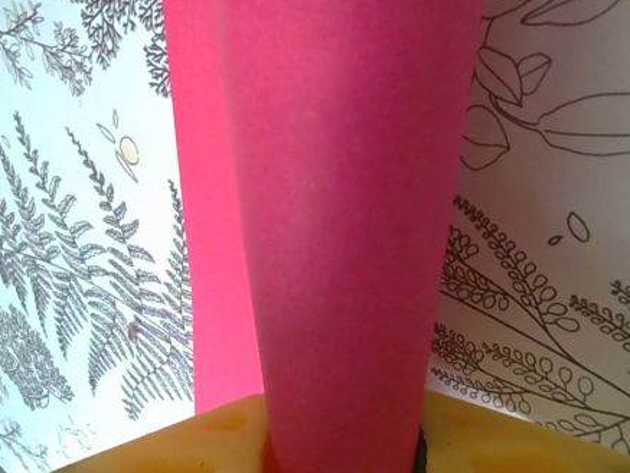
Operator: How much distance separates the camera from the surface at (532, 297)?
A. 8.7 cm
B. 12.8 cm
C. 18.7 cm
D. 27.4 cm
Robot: A.
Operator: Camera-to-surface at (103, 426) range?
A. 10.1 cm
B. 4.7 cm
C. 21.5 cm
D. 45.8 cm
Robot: C.
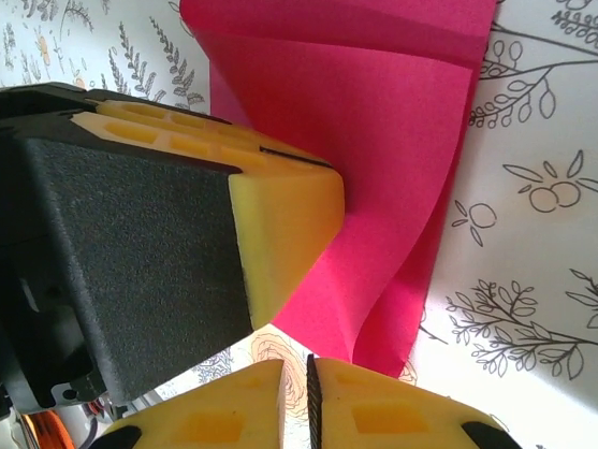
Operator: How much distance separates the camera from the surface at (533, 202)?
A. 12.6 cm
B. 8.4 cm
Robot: B.
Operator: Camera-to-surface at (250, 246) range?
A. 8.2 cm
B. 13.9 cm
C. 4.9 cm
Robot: A.
